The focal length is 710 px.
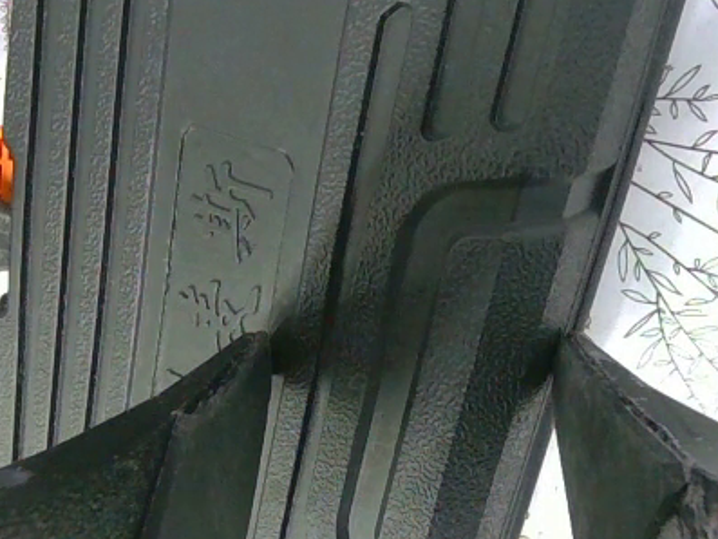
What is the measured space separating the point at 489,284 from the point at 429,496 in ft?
0.141

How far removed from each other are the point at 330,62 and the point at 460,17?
0.025 meters

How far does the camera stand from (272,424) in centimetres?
15.1

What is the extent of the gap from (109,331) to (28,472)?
0.299ft

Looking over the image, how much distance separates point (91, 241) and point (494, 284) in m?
0.096

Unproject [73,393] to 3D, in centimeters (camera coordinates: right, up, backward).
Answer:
(-7.0, -3.0, -17.9)

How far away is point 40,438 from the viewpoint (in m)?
0.189

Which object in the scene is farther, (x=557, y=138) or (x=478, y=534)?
(x=478, y=534)

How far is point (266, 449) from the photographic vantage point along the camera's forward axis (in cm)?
15.3

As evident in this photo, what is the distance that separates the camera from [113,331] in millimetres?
168

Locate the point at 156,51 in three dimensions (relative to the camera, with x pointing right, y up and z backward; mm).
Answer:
(-40, 44, -145)

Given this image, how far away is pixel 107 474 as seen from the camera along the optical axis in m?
0.078

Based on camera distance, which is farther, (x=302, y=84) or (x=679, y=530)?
(x=302, y=84)

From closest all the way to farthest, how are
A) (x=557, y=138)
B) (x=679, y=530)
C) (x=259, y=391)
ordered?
(x=679, y=530)
(x=557, y=138)
(x=259, y=391)

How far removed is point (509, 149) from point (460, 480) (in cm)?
6.1

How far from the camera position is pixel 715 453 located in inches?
3.12

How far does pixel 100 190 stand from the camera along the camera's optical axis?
6.31 inches

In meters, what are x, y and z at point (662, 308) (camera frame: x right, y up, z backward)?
(0.076, -0.010, -0.172)

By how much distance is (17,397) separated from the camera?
0.191 metres

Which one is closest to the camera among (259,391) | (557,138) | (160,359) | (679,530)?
(679,530)

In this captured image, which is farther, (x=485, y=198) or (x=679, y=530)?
(x=485, y=198)

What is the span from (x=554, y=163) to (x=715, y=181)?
0.232 ft

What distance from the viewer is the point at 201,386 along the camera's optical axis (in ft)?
0.368
